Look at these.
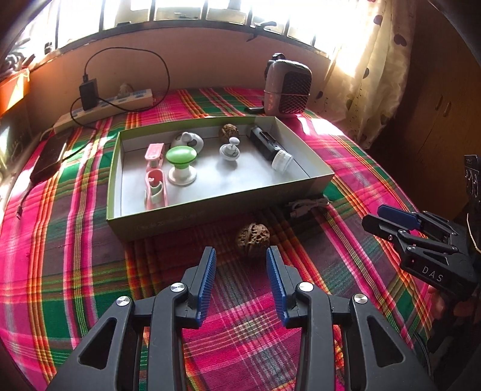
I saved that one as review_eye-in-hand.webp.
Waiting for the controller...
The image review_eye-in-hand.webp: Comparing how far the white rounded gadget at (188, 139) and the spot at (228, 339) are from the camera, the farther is the white rounded gadget at (188, 139).
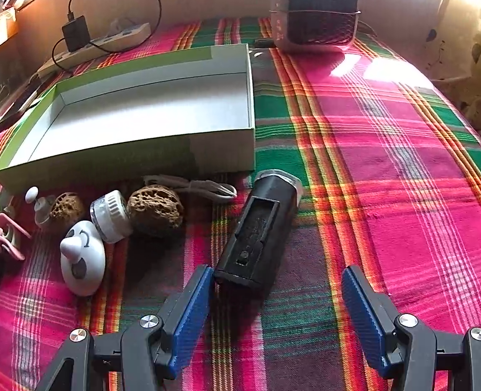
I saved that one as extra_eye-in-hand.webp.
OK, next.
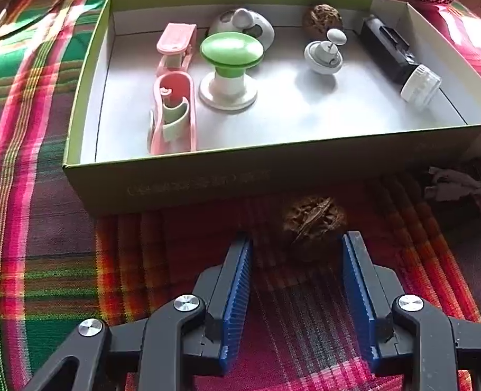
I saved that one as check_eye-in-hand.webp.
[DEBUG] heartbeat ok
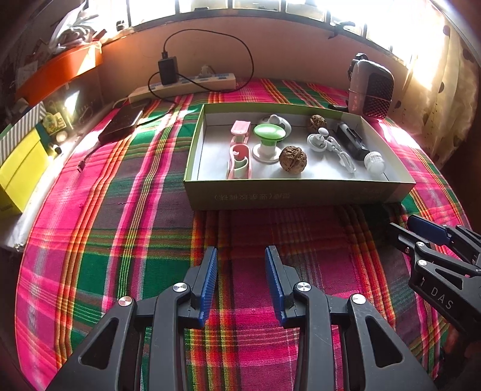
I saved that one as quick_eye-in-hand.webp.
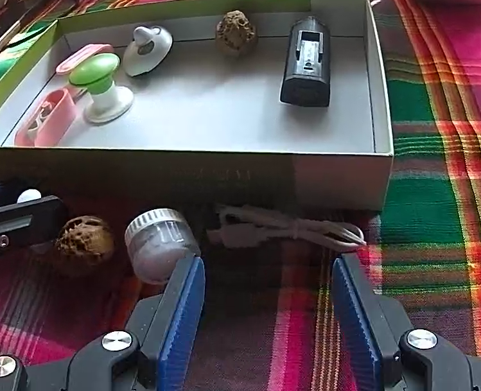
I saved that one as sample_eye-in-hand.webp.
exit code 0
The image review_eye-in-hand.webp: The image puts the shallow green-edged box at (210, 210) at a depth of 6.1 inches.
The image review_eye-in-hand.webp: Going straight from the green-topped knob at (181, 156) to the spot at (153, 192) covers 1.8 inches.
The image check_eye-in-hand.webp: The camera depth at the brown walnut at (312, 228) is 4.6 inches.
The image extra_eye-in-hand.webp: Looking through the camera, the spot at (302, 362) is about 3.8 inches away.
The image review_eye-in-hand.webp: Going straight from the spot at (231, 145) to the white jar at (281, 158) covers 2.6 inches.
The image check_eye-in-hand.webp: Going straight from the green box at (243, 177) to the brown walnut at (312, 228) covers 1.3 inches.
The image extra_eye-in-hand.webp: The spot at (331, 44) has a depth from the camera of 10.9 inches.
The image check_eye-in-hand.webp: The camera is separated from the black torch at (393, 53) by 7.5 inches.
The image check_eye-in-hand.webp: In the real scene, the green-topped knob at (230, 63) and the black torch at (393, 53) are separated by 4.8 inches, point to point.
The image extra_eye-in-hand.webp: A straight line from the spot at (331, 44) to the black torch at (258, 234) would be 11.3 inches long.
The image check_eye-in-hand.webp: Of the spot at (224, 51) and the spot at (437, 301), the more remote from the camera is the spot at (224, 51).
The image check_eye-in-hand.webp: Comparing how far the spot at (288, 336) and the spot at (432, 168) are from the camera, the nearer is the spot at (288, 336).
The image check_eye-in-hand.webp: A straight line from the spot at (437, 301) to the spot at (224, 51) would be 6.2 inches long.
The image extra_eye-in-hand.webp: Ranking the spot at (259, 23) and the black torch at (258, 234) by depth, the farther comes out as the spot at (259, 23).
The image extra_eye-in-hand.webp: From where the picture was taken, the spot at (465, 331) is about 3.4 inches away.
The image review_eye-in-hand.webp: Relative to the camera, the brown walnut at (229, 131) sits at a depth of 9.3 inches.
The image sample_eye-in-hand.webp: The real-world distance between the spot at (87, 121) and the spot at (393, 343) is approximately 8.6 inches.
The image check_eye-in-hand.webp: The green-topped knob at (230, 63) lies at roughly 5.8 inches from the camera.
